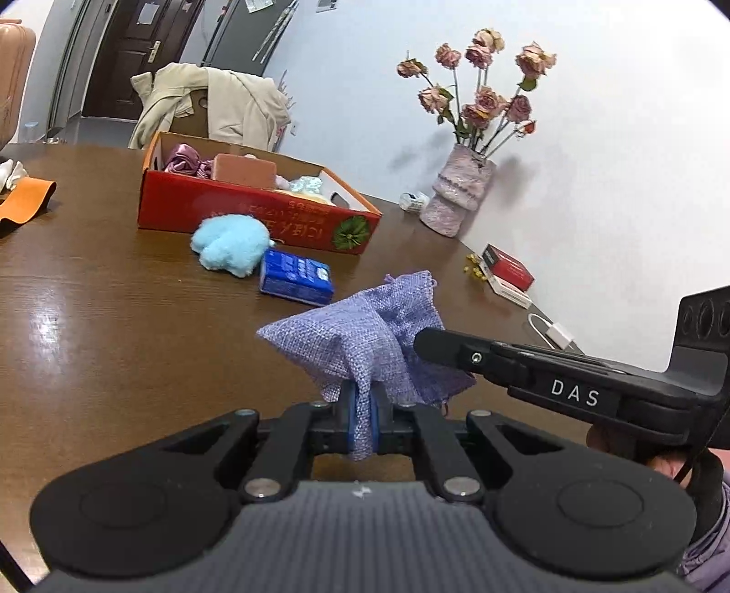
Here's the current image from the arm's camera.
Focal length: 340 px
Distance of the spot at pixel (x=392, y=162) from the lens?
115.4 centimeters.
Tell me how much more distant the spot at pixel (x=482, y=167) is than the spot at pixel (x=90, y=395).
60.8 centimeters.
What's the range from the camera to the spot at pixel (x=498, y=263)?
67.7 centimeters.
